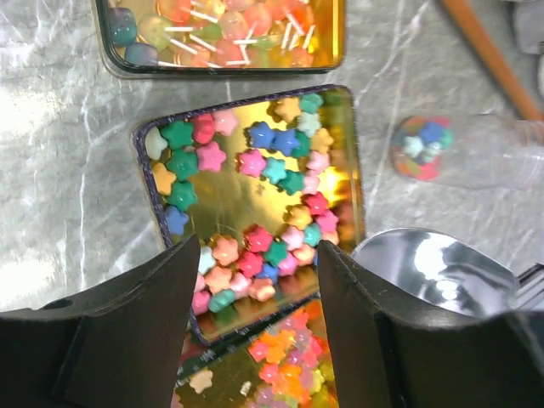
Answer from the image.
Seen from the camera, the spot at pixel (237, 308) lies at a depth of 0.287 m.
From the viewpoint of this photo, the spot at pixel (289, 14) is 0.269 m away.
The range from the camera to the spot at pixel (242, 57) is 0.258 m.
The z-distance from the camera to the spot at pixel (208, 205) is 0.280 m.
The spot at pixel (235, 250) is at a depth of 0.287 m.
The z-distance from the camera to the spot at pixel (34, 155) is 0.218 m.
